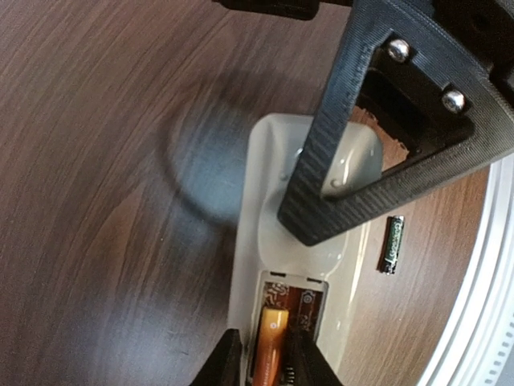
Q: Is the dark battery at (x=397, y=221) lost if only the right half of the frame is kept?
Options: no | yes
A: no
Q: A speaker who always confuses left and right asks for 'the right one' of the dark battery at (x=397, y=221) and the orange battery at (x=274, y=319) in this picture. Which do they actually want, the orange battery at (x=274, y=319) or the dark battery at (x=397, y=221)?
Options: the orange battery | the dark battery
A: the orange battery
